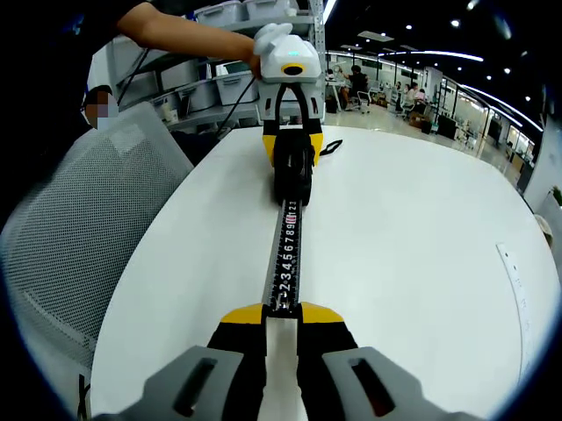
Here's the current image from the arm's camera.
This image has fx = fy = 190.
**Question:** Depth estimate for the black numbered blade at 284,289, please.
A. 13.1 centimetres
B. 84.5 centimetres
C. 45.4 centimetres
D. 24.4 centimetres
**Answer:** A. 13.1 centimetres

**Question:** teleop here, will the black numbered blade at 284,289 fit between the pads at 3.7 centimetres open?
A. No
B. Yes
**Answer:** B. Yes

